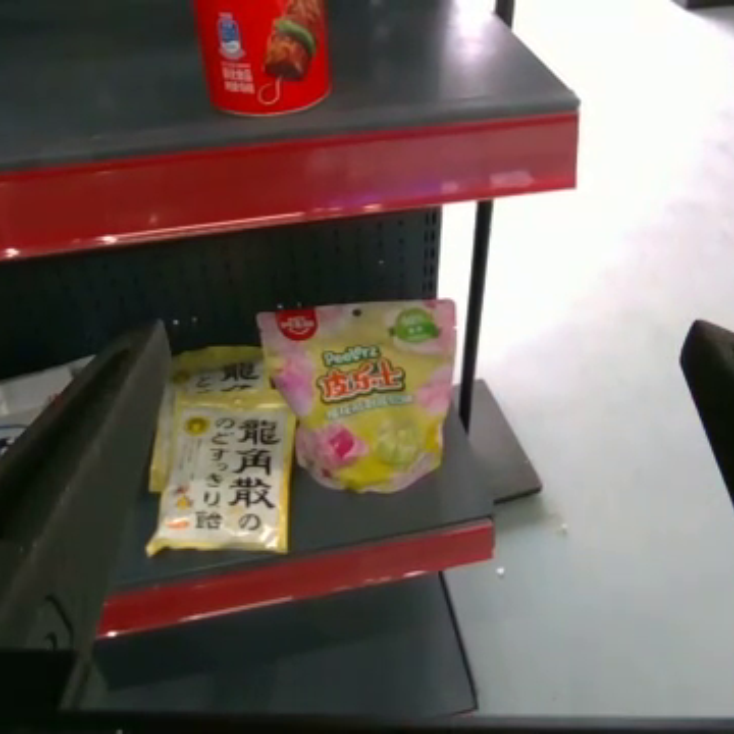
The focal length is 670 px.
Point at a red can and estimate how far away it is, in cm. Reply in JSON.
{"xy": [264, 51], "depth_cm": 31.9}
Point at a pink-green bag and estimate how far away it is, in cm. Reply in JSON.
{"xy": [363, 398], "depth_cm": 62.3}
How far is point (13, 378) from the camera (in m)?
0.795
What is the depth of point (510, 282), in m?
1.827
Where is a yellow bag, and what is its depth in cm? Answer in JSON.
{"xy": [223, 476], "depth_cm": 67.1}
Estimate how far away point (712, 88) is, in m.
2.650
